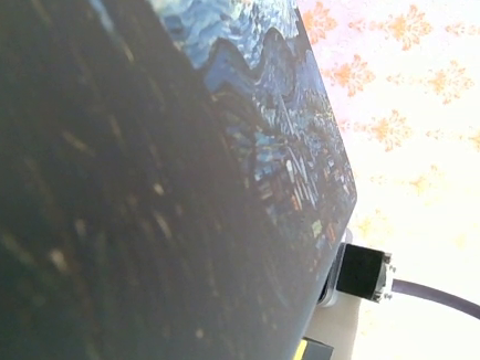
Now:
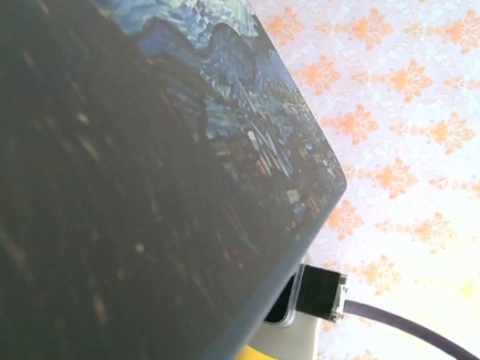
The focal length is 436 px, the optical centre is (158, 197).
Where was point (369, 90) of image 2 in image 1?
[367, 38]
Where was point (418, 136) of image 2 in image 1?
[416, 86]
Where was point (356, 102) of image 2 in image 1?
[353, 51]
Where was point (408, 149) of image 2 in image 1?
[405, 100]
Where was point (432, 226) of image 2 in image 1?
[427, 179]
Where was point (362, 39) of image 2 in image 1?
out of view
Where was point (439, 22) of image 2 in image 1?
out of view
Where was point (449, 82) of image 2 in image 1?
[449, 28]
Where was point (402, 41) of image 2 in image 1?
out of view
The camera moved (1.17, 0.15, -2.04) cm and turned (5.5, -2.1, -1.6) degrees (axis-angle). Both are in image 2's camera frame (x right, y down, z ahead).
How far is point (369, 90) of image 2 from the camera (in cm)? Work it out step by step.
Match in image 1: (367, 38)
Lens distortion: small
With the camera's turn undone = (367, 38) rotated by (-5.5, 2.1, 1.6) degrees = (384, 87)
Disparity in x = 384 - 369 = 15 px
Pixels from centre = 384 - 158 = 226 px
Depth = (focal length * move right - pixels from centre * move ahead) / disparity = (436 * 1.17 - 226 * (-2.04)) / 15 = (510.12 - (-461.04)) / 15 = 971.16 / 15 = 64.7 cm
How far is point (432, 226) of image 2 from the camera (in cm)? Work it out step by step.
Match in image 1: (427, 179)
Lens distortion: small
With the camera's turn undone = (427, 179) rotated by (-5.5, 2.1, 1.6) degrees = (450, 229)
Disparity in x = 450 - 432 = 18 px
Pixels from centre = 450 - 158 = 292 px
Depth = (focal length * move right - pixels from centre * move ahead) / disparity = (436 * 1.17 - 292 * (-2.04)) / 18 = (510.12 - (-595.68)) / 18 = 1105.8 / 18 = 61.4 cm
